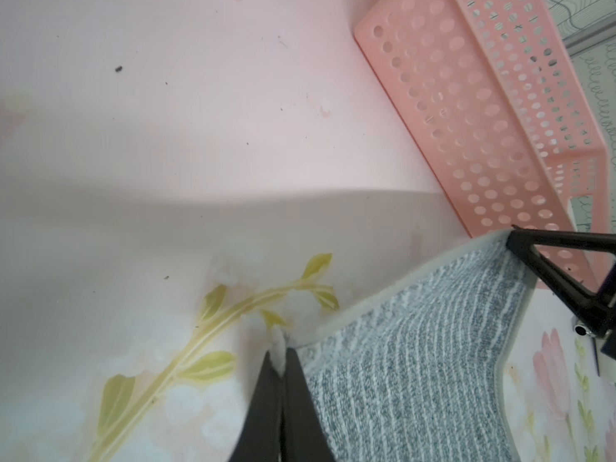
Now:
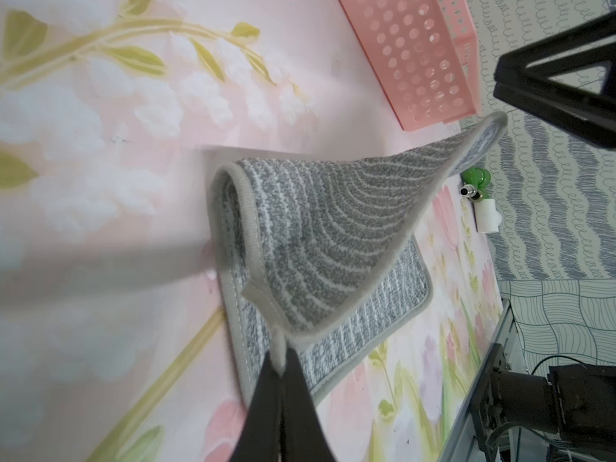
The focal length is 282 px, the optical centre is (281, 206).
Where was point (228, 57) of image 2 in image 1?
[296, 309]
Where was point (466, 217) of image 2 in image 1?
[583, 361]
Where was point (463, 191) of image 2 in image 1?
[579, 330]
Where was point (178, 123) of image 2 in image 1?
[242, 420]
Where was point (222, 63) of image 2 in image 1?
[290, 320]
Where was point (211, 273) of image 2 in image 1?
out of view
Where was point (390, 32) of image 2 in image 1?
[486, 196]
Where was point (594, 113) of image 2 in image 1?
moved
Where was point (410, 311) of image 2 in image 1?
out of view
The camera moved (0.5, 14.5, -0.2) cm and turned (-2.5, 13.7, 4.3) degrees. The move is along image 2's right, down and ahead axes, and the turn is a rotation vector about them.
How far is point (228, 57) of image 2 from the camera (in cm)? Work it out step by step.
Match in image 1: (296, 309)
Lens distortion: small, but non-square pixels can throw off triangulation
Estimated depth ≈ 18.3 cm
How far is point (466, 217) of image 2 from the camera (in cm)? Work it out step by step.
Match in image 1: (583, 361)
Lens distortion: small, but non-square pixels can throw off triangulation
Estimated depth ≈ 52.3 cm
